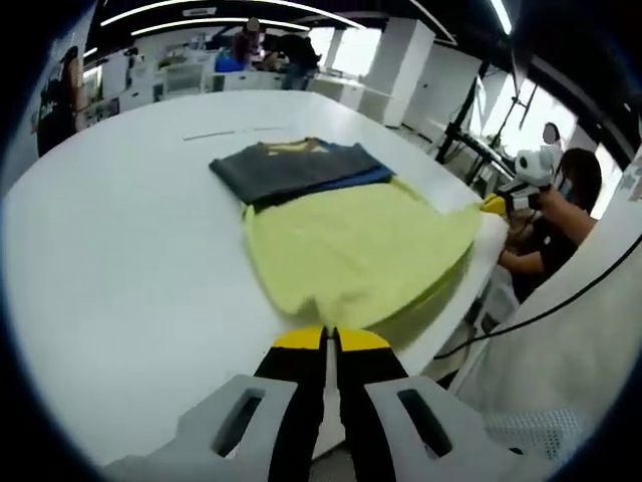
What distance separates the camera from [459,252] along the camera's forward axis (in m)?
0.242

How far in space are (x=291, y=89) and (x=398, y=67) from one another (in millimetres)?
2365

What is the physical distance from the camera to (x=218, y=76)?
5.010 feet

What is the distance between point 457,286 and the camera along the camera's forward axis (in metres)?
0.269

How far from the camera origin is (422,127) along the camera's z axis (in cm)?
395.5

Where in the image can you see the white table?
[120, 261]

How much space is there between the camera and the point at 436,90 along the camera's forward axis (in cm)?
332.5

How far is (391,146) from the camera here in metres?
0.601

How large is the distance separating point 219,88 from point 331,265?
2452mm

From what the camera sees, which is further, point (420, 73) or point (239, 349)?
point (420, 73)

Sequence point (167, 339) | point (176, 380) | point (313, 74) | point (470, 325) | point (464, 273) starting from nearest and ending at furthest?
1. point (176, 380)
2. point (167, 339)
3. point (464, 273)
4. point (470, 325)
5. point (313, 74)

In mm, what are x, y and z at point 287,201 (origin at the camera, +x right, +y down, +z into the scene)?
(-60, -53, 298)

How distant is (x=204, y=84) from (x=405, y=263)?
2.353 m

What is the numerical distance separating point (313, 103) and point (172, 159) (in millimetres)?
677

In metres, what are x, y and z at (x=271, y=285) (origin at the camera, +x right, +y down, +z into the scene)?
(-0.058, 0.047, 0.204)

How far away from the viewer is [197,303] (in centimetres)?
17.5

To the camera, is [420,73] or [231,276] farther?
[420,73]

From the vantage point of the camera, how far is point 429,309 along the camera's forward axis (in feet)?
0.762
